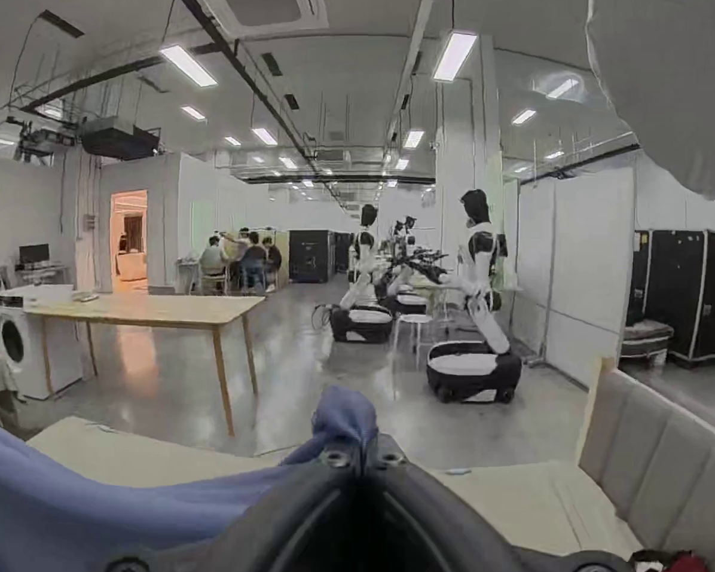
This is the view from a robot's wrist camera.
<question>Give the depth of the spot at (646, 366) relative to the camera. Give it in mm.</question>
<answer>2669mm.</answer>
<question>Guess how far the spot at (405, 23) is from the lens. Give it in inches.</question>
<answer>183.7in.</answer>
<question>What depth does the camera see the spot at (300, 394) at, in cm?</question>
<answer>256.4cm.</answer>
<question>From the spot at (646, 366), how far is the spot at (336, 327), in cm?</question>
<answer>350.2cm.</answer>
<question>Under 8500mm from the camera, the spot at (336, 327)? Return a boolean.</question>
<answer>True</answer>
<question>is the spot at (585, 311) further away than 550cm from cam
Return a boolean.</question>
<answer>False</answer>
